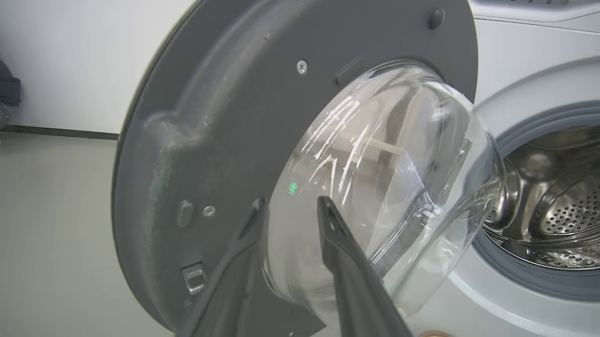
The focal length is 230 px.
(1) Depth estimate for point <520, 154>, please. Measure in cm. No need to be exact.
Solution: Estimated at 57 cm.
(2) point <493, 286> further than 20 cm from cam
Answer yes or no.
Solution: yes
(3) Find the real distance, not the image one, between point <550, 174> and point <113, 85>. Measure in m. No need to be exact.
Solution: 1.55 m
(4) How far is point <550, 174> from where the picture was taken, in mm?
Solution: I'd estimate 549 mm.
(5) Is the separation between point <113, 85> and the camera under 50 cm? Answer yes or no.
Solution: no
